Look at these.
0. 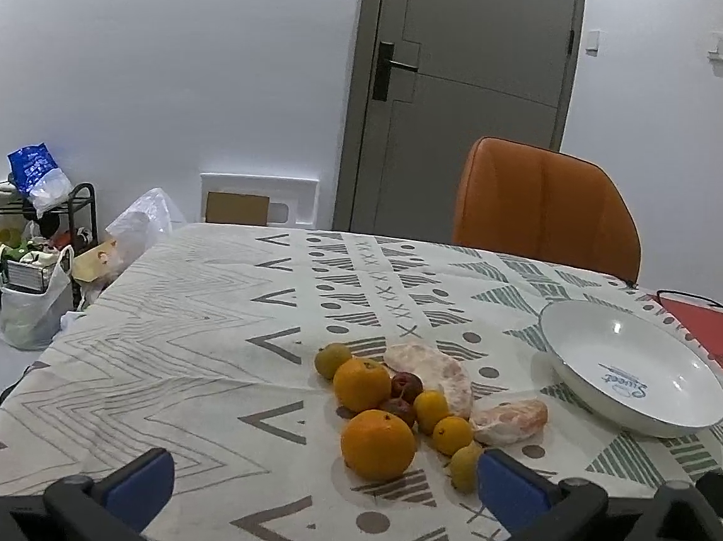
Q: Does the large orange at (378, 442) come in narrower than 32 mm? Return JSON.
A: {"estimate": false}
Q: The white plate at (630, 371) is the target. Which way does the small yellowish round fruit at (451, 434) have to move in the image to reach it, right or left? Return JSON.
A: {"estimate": "right"}
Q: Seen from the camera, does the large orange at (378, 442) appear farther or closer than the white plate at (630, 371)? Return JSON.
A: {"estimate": "closer"}
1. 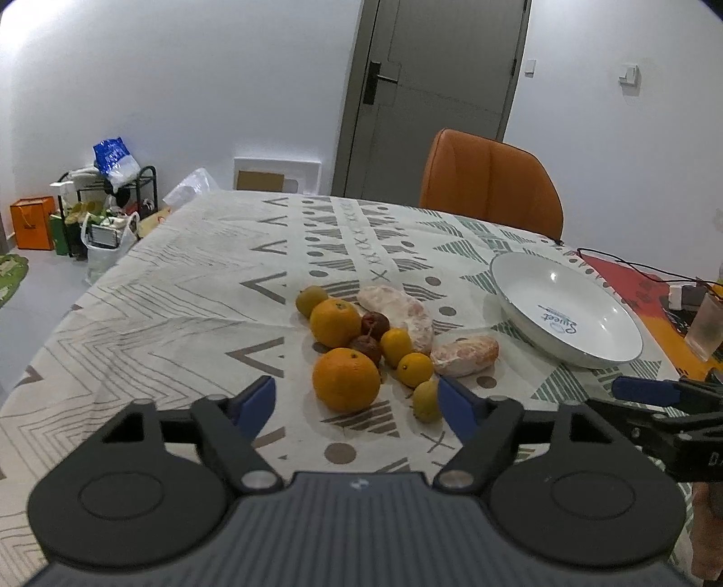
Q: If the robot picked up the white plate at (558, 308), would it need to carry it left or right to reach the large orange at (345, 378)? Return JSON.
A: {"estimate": "left"}
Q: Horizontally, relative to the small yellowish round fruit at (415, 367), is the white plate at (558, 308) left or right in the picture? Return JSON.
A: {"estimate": "right"}
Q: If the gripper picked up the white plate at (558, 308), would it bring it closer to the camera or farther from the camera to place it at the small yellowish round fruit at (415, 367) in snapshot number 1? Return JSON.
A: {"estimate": "closer"}
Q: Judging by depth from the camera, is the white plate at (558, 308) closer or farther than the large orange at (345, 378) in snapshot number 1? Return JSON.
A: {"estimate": "farther"}
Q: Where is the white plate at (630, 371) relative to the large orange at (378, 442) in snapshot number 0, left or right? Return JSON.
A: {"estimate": "right"}
